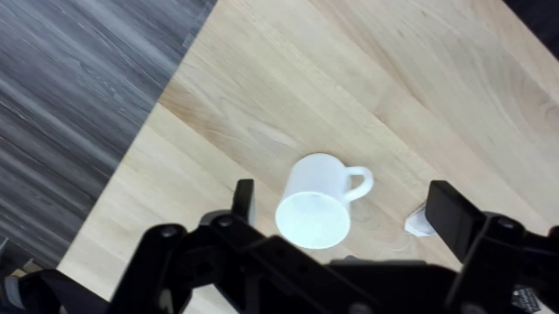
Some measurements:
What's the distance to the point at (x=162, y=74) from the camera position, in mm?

Around 1396 millimeters

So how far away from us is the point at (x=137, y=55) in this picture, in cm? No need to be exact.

Around 137 centimeters

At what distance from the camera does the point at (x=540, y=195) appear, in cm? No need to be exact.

Around 37 centimeters

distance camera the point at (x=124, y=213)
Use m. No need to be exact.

Around 0.53 meters

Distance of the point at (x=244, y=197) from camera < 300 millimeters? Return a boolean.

True

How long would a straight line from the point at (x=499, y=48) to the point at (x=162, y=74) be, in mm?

Around 1336 millimeters

